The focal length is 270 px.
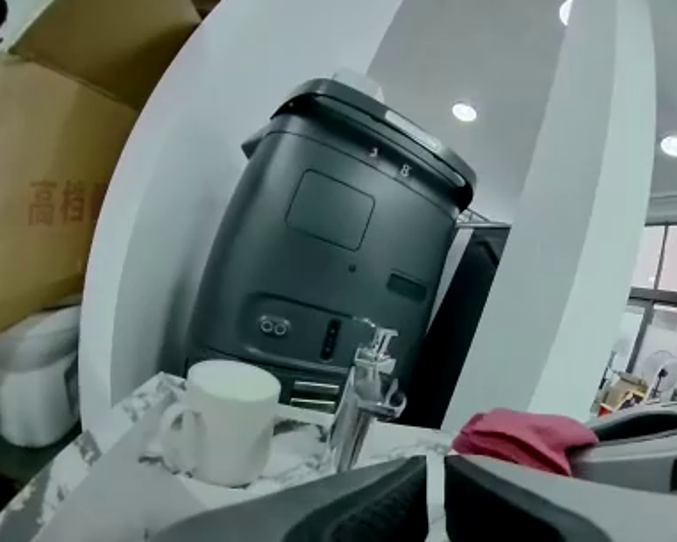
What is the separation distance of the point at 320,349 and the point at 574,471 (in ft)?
1.698

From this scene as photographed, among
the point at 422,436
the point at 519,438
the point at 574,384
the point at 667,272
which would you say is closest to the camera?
the point at 519,438

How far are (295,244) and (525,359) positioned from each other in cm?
49.8

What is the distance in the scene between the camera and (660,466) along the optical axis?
4.3 cm

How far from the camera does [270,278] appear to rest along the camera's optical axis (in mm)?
549

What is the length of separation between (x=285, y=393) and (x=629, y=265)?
792mm

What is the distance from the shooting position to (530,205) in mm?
541

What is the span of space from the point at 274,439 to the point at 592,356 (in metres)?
0.567

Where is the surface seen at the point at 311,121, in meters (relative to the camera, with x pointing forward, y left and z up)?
(0.564, 0.067, 0.309)

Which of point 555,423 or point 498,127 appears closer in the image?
point 555,423

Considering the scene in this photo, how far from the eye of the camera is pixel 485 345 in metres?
0.522

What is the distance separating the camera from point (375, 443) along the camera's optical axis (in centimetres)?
29.2

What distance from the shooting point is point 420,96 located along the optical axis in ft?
11.640

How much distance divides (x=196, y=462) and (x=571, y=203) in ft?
2.275

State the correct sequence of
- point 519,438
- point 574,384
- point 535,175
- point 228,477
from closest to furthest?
point 519,438 < point 228,477 < point 574,384 < point 535,175

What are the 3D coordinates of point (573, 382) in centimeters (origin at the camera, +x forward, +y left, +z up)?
(34.0, -42.6, -19.8)

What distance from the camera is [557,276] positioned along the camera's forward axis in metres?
0.389

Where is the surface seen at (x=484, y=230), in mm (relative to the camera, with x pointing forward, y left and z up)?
(867, -502, 164)

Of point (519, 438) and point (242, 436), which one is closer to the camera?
point (519, 438)

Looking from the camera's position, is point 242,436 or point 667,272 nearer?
point 242,436

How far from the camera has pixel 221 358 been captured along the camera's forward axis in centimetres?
53.7

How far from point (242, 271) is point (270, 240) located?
79 millimetres

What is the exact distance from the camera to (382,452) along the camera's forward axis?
0.291m
